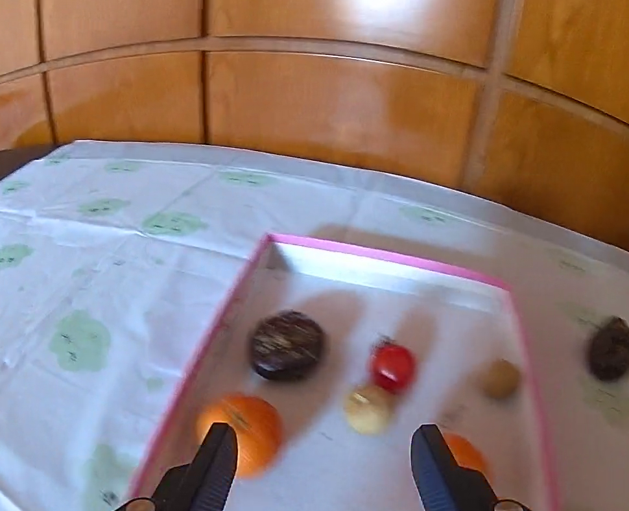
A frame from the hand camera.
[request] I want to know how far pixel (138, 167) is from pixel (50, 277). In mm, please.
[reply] Best guess: 236 mm.
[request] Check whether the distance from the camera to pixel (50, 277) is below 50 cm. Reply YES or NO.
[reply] YES
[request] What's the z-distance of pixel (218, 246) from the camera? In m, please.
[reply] It's 0.338 m away.
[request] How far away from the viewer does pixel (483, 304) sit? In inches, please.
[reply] Maybe 11.3 in.
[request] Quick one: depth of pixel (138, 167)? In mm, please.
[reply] Pixel (138, 167) sits about 494 mm away.
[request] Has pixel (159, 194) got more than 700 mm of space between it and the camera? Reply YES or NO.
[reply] NO
